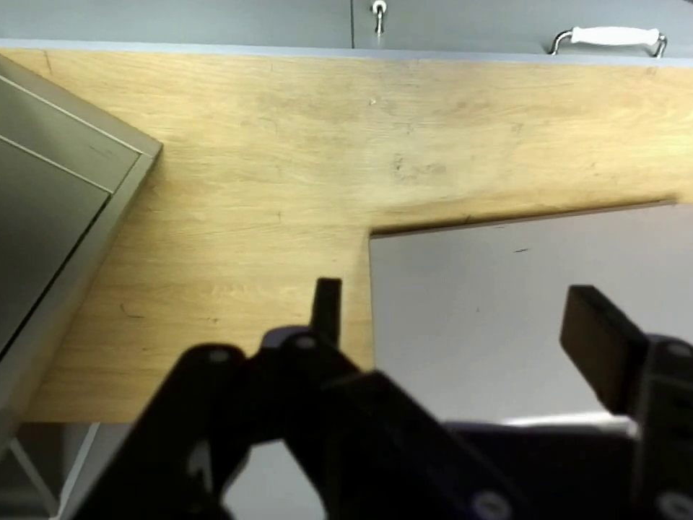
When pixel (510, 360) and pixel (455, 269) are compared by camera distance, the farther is pixel (455, 269).
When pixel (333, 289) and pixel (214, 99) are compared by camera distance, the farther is pixel (214, 99).
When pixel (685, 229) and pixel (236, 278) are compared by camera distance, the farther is pixel (236, 278).
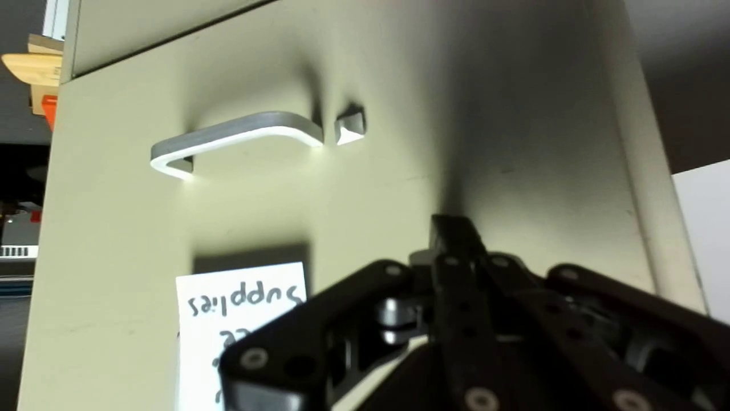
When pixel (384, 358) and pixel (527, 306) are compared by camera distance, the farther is pixel (384, 358).
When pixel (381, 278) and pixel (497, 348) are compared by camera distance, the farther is pixel (381, 278).
